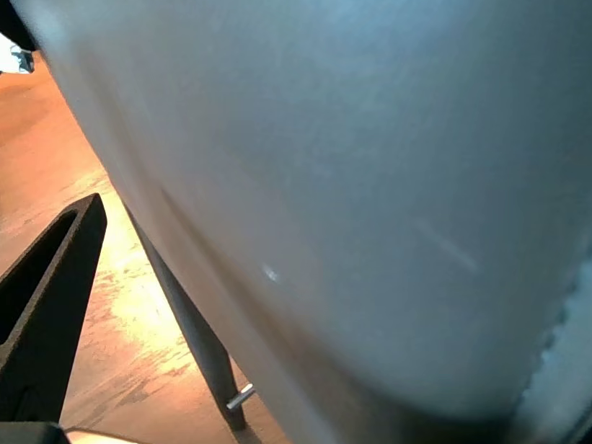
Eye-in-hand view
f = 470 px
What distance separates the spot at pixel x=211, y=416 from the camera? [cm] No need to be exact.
79 centimeters
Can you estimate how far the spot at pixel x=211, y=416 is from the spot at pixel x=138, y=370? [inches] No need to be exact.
7 inches
